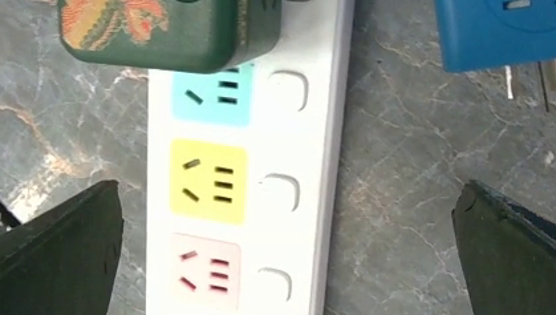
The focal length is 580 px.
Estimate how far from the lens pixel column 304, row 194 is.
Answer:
around 22.9 centimeters
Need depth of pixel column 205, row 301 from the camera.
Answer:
around 25.7 centimeters
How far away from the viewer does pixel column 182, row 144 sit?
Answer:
around 23.8 centimeters
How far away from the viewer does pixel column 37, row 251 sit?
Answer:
around 10.1 centimeters
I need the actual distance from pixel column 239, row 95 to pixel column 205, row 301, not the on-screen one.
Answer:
around 9.5 centimeters
